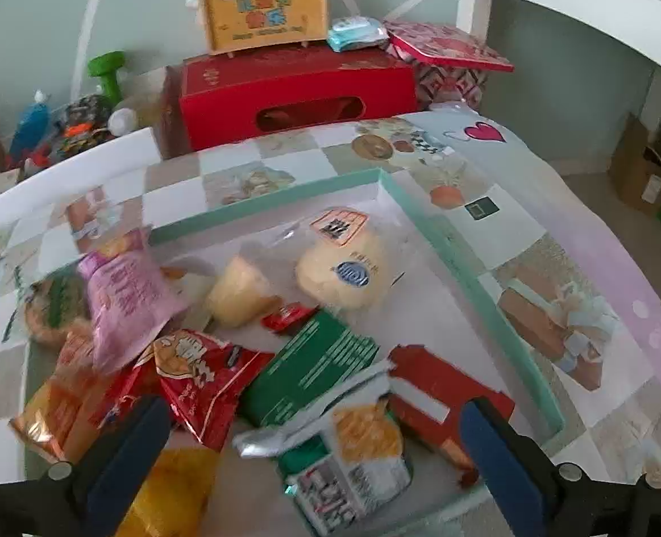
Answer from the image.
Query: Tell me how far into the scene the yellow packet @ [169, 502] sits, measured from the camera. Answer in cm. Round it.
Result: around 11cm
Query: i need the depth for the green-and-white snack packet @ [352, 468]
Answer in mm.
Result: around 123mm
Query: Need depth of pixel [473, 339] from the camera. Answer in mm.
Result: around 202mm
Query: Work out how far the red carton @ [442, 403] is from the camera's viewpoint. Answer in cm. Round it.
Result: around 15cm
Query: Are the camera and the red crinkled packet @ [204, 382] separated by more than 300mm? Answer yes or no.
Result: no
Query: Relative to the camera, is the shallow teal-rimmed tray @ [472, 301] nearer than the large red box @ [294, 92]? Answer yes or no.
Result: yes
